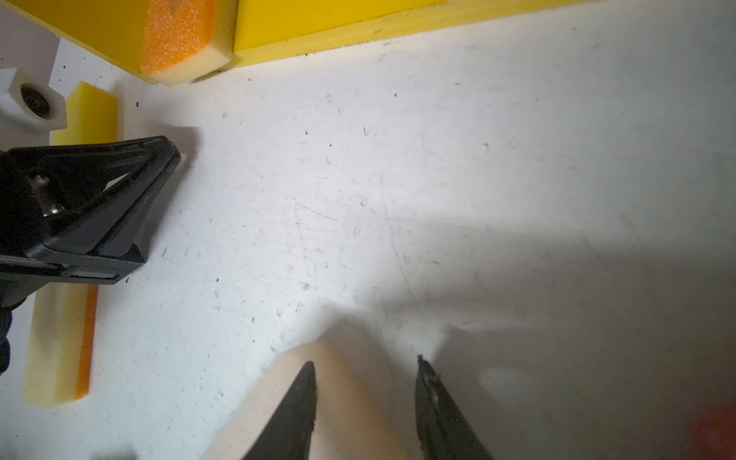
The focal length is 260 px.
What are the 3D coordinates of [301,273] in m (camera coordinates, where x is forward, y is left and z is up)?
(0.134, 0.034, -0.023)

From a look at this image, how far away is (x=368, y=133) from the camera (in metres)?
0.126

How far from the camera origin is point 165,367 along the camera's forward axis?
174mm

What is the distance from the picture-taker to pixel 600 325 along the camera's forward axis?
8.1cm

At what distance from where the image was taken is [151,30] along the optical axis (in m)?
0.183

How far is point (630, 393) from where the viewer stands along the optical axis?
7.6 cm

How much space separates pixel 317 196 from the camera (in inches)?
5.31

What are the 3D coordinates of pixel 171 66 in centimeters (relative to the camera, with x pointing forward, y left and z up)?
(17.3, 13.1, 10.0)

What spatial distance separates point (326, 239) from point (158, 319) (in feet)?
0.494

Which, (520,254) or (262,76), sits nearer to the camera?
(520,254)

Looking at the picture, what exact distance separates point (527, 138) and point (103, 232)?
23.5 centimetres

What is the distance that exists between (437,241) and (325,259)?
55 mm

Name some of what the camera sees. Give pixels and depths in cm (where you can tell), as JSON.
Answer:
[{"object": "cream sponge", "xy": [350, 398]}, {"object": "orange sponge", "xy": [179, 35], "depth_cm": 16.7}]

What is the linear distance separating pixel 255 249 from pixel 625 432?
0.542ft

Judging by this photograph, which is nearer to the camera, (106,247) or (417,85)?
(417,85)

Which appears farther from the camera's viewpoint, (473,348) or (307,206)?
(307,206)

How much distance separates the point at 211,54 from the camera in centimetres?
16.2

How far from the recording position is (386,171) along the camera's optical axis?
4.70 inches
